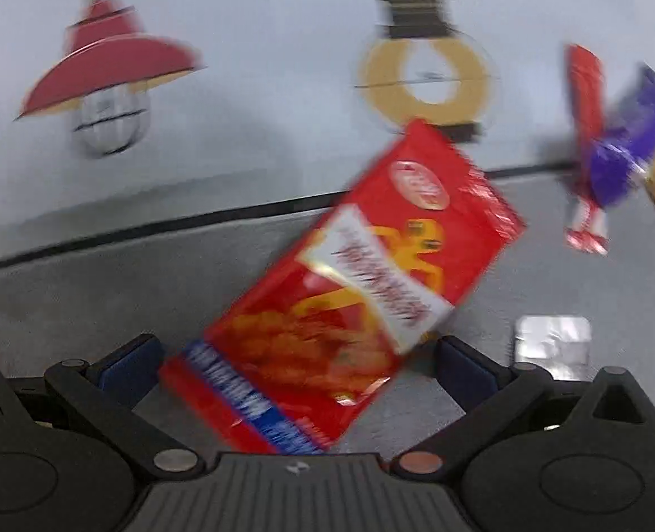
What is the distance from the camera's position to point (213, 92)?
142 mm

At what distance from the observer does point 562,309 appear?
0.156 meters

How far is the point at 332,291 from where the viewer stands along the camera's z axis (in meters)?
0.143

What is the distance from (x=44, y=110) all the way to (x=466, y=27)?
0.179 m

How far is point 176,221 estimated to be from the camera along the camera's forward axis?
147 millimetres

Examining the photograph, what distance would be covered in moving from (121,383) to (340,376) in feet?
0.235

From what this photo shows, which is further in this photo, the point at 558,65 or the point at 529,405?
the point at 558,65

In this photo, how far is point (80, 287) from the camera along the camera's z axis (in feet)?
0.468

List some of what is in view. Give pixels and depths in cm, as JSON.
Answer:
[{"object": "small silver wrapper", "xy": [554, 346], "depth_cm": 15.3}, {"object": "thin red stick", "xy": [586, 103], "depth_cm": 16.1}, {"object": "purple bar", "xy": [620, 154], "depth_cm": 14.4}, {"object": "grey mat", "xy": [564, 300], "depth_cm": 15.6}, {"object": "white printed cloth", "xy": [255, 32], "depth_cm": 13.9}, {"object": "red snack packet", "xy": [351, 295], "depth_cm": 14.3}]

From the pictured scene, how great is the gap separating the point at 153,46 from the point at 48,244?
3.55 inches

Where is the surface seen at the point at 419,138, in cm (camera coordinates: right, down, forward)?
(3.5, -4.8, 15.1)

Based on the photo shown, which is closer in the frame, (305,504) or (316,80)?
(305,504)

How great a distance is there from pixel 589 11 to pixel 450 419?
20.1 cm

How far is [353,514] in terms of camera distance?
51mm

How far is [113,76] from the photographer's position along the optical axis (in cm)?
13.4

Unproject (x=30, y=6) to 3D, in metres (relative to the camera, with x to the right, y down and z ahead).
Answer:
(-0.125, -0.109, 0.117)

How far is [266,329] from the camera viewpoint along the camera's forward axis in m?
0.141
